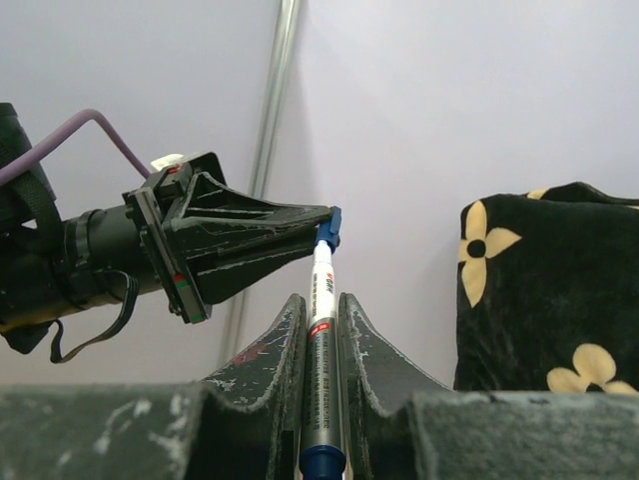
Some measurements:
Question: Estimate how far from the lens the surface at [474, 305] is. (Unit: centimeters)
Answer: around 62.6 centimeters

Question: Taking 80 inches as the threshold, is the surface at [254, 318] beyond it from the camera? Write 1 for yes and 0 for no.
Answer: 0

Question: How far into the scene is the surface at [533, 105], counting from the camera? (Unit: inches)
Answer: around 27.7 inches

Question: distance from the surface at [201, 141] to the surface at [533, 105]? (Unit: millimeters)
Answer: around 605 millimeters

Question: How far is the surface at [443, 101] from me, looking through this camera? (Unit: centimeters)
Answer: around 78.3 centimeters

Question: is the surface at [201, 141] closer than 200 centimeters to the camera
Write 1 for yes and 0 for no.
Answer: 1

